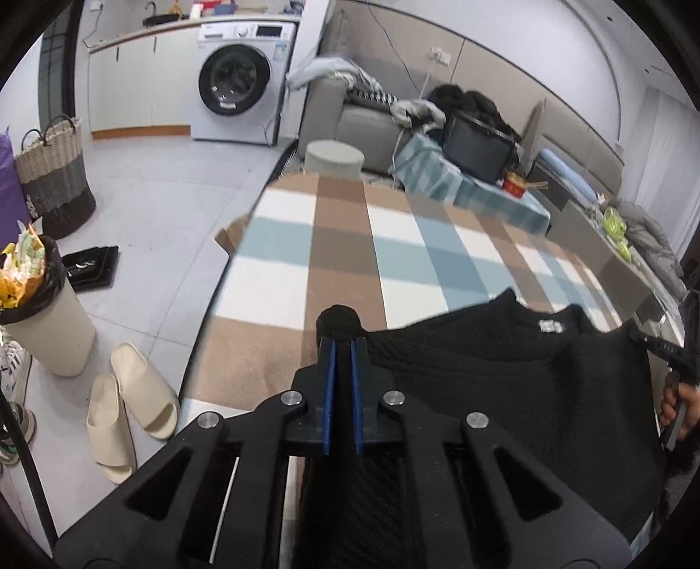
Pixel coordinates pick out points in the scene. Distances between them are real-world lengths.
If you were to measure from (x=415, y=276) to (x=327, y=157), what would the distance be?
1.17 metres

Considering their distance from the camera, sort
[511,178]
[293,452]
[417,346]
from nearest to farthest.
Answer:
[293,452]
[417,346]
[511,178]

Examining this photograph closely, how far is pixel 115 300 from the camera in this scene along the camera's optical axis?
69.0 cm

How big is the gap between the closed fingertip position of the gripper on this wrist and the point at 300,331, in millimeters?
79

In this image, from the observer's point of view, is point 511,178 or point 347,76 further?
point 347,76

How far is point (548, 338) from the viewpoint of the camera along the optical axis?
0.819 feet

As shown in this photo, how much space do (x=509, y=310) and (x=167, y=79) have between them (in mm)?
2538

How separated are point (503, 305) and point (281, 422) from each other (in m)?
0.28

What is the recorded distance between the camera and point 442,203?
42.2 centimetres

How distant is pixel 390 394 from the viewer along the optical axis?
0.08 m

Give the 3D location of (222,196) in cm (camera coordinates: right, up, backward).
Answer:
(-61.2, 39.9, -124.1)

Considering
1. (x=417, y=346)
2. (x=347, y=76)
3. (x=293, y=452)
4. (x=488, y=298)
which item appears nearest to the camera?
(x=293, y=452)

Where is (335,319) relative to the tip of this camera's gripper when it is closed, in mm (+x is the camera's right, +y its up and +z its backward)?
(-5, 3, -60)

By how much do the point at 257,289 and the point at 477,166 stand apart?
1005 millimetres

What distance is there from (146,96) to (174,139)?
22.94 inches

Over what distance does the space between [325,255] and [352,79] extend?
62.46 inches

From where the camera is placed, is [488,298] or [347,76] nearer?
[488,298]

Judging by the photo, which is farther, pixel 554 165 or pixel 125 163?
pixel 554 165

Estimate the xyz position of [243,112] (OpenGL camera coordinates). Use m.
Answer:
(-0.694, 1.127, -1.537)

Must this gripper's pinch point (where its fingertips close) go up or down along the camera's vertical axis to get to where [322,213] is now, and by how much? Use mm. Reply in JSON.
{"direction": "up", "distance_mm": 108}

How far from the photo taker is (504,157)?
874mm

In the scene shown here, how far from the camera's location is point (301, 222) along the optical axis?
0.29m

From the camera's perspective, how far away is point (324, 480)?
0.11 metres

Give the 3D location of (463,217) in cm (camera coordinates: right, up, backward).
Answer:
(20.0, 9.5, -40.9)

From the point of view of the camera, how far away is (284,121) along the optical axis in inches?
63.77

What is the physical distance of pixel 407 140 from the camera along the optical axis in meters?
1.44

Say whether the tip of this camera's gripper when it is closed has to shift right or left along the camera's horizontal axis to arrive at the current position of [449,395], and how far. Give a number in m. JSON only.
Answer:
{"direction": "right", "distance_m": 0.081}
